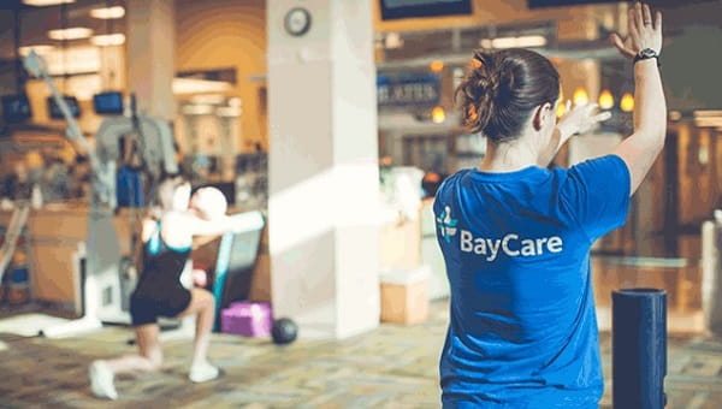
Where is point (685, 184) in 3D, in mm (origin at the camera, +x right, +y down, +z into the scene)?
(5745, -352, 16031)

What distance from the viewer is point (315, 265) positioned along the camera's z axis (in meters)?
6.68

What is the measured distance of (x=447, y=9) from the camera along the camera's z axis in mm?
5938

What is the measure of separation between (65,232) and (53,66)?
7415mm

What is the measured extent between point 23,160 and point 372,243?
10836mm

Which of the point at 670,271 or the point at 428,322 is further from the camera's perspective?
the point at 670,271

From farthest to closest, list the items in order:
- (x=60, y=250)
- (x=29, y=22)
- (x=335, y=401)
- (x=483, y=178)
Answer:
(x=29, y=22), (x=60, y=250), (x=335, y=401), (x=483, y=178)

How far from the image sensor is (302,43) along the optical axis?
6.66 metres

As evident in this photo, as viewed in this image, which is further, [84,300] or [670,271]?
[670,271]

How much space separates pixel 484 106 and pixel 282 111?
5.23m

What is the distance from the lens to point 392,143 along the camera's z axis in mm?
14781

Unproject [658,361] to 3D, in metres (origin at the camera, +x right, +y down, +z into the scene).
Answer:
(1.20, 0.63, 3.64)

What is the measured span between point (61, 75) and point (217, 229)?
34.5 feet

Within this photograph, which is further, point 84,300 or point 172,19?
point 172,19

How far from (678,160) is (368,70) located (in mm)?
10266

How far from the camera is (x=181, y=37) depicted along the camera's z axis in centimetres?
1408

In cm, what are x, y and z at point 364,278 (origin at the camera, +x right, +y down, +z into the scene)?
(2, 57, 694)

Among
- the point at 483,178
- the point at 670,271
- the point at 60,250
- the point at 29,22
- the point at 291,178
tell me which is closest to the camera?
the point at 483,178

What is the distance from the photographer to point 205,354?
18.1 feet

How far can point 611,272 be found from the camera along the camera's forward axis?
34.4 ft

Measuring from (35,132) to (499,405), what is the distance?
13.7m

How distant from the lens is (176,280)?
16.9 feet

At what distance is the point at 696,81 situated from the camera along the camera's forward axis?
2721 millimetres
